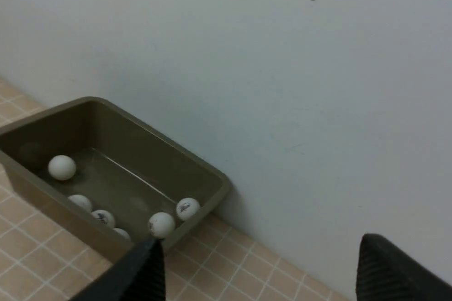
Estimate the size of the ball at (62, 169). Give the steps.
Physical size ≈ 3.9 cm
Opposite edges: (62, 155), (62, 180)
Size in the image = 180 - 155 = 25 px
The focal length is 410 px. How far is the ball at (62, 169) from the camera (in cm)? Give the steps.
Depth = focal length × physical size / size in the image = 410 × 3.9 / 25 = 64.0 cm
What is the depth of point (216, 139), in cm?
66.4
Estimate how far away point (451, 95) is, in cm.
47.8
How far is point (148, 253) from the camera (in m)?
0.10
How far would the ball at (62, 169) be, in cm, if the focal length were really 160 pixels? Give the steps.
Depth = focal length × physical size / size in the image = 160 × 3.9 / 25 = 25.0 cm
